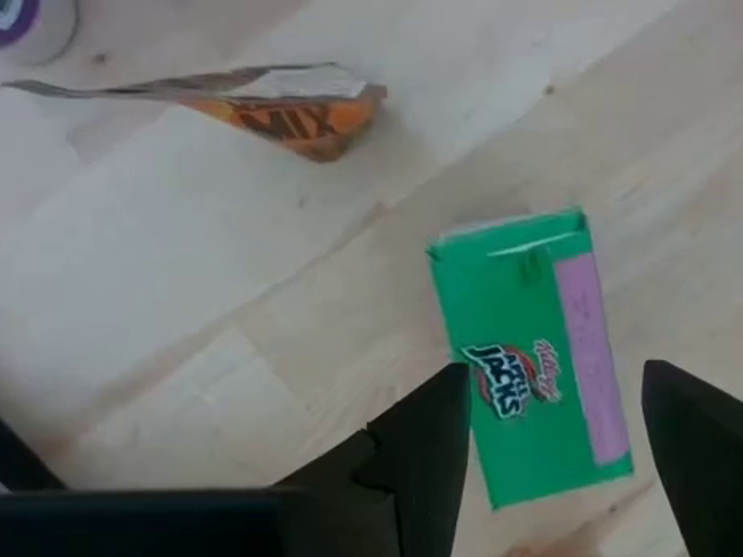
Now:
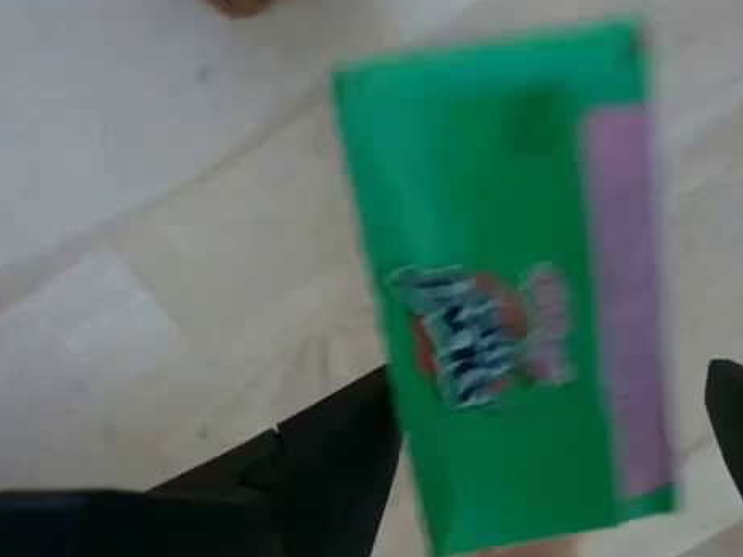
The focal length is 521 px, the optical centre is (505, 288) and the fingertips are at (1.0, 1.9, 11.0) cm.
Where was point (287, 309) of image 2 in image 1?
[362, 361]
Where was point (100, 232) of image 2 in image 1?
[227, 318]
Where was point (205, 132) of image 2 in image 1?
[300, 241]
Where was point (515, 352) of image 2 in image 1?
[532, 386]
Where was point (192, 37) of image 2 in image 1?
[292, 181]
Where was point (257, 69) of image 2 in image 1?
[338, 196]
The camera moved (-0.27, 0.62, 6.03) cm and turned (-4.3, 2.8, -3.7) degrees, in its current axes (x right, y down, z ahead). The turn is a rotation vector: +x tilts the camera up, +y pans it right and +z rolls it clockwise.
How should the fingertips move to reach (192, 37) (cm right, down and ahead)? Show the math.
Match in image 1: (292, 181)
Lens distortion: small
Corrected for the turn = (292, 181) rotated by (4.3, -2.8, 3.7) degrees = (266, 122)
Shift in y = 122 - 37 = 85 px
Pixels from centre = 122 - 288 = -166 px
Depth = (focal length * move down - pixels from centre * move ahead) / shift = (521 * 0.62 - (-166) * 6.03) / 85 = (323.02 - (-1000.98)) / 85 = 1324 / 85 = 15.6 cm
Right of the camera ≈ -9.5 cm
Down from the camera ≈ -7.6 cm
From the fingertips = (right, down, depth) - fingertips = (-9.5, -7.6, 15.6) - (1.0, 1.9, 11.0) = (-10.5, -9.5, 4.6) cm
Between the fingers? no
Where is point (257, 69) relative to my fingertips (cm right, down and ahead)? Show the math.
Match in image 1: (338, 196)
Lens distortion: small
Corrected for the turn = (338, 196) rotated by (4.3, -2.8, 3.7) degrees = (314, 141)
Shift in y = 141 - 69 = 72 px
Pixels from centre = 141 - 288 = -147 px
Depth = (focal length * move down - pixels from centre * move ahead) / shift = (521 * 0.62 - (-147) * 6.03) / 72 = (323.02 - (-886.41)) / 72 = 1209.43 / 72 = 16.8 cm
Right of the camera ≈ -8.1 cm
Down from the camera ≈ -7.2 cm
From the fingertips = (right, down, depth) - fingertips = (-8.1, -7.2, 16.8) - (1.0, 1.9, 11.0) = (-9.1, -9.1, 5.8) cm
Between the fingers? no
